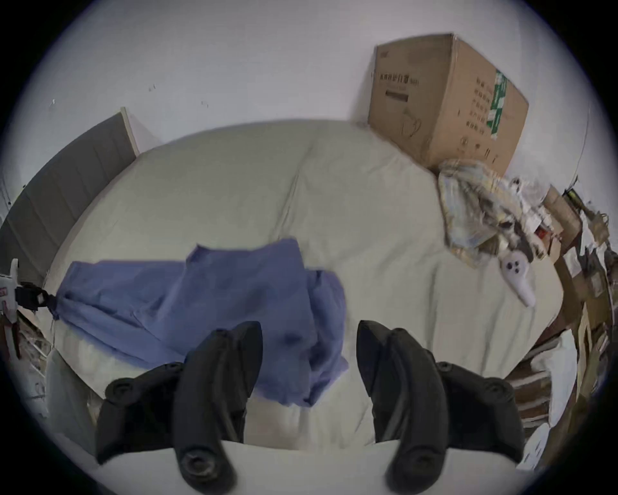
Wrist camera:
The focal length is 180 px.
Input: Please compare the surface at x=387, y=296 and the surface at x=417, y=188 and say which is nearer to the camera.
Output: The surface at x=387, y=296 is closest.
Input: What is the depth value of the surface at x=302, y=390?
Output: Around 14.1 cm.
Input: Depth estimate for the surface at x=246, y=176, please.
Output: It's about 39.6 cm away.
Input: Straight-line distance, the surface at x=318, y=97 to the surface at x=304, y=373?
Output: Estimated: 111.9 cm.
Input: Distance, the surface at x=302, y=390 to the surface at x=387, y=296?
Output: Just about 15.1 cm.
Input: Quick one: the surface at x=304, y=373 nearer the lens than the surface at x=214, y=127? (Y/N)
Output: Y.
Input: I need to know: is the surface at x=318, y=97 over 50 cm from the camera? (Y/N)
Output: Y.
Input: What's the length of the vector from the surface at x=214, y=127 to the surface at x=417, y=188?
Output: It comes to 106.6 cm.
